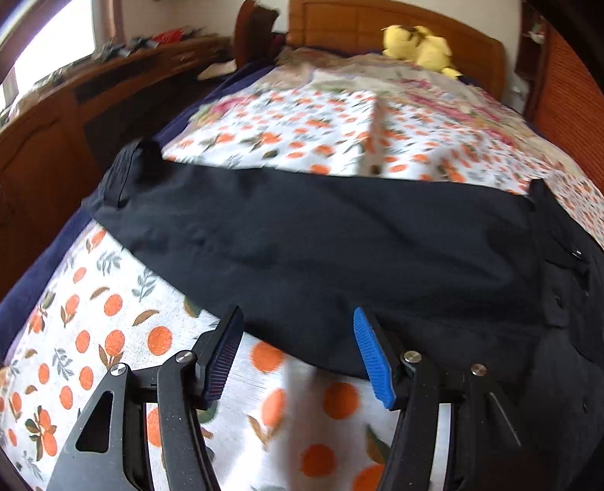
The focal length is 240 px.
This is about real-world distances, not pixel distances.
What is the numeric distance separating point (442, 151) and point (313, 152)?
160mm

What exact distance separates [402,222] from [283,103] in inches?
12.90

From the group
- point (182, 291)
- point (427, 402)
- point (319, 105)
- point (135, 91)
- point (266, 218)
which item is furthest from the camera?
point (135, 91)

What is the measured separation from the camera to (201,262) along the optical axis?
0.16 m

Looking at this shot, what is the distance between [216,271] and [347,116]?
288 millimetres

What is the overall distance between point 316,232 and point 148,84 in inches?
43.36

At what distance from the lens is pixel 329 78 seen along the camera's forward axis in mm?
560

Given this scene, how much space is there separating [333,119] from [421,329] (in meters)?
0.30

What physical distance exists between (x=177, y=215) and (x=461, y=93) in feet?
3.79

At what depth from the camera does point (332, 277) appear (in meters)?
0.14

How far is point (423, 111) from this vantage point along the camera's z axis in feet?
1.27

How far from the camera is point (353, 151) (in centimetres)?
22.3

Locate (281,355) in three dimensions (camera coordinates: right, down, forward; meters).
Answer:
(-0.011, 0.061, 0.123)

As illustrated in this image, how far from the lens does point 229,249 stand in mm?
165

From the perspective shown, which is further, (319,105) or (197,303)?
(319,105)

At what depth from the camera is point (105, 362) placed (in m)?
0.11

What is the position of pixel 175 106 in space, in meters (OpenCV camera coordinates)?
(-0.525, -0.594, 0.780)

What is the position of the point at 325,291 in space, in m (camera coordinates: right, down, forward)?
(0.014, 0.027, 0.139)

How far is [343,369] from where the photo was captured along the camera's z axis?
0.375 feet

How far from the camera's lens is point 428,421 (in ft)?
0.14

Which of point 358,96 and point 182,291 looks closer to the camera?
point 182,291

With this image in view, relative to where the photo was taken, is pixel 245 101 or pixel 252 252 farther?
pixel 245 101

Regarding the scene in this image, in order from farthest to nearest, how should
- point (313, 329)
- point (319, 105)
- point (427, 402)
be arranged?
point (319, 105), point (313, 329), point (427, 402)
